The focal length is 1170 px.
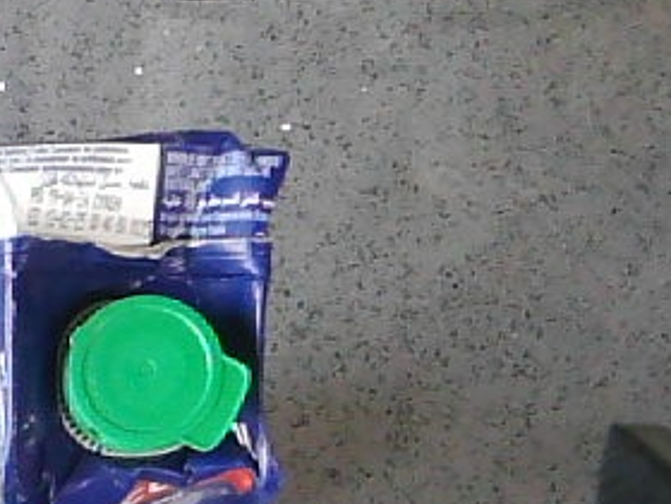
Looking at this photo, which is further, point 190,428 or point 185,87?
point 185,87

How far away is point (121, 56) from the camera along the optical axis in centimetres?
48.2

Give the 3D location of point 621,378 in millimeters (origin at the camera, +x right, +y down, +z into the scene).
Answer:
(112, 49, 473)

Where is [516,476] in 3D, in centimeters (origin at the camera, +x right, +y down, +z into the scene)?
(6.7, 8.3, 44.8)

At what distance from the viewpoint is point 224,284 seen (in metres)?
0.244

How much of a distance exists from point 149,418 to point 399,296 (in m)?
0.246

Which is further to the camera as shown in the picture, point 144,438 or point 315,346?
point 315,346

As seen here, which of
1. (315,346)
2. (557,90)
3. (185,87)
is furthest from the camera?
(557,90)

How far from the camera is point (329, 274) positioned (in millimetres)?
464

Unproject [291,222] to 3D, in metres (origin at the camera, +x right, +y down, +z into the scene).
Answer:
(-0.018, -0.012, 0.469)

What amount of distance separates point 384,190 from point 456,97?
0.191 feet

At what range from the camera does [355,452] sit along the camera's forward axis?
1.434 ft

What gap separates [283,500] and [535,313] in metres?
0.129

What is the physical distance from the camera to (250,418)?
0.239 meters

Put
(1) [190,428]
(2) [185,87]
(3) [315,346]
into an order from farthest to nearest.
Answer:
(2) [185,87] → (3) [315,346] → (1) [190,428]

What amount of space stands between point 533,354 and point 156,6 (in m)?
0.212

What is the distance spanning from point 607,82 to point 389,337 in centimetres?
16.3

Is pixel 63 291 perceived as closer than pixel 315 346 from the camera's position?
Yes

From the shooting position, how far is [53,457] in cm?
23.4

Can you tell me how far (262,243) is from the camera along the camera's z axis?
24.3 centimetres

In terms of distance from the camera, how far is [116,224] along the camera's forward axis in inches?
9.50

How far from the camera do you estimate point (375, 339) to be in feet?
1.499

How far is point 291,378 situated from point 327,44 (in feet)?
0.495
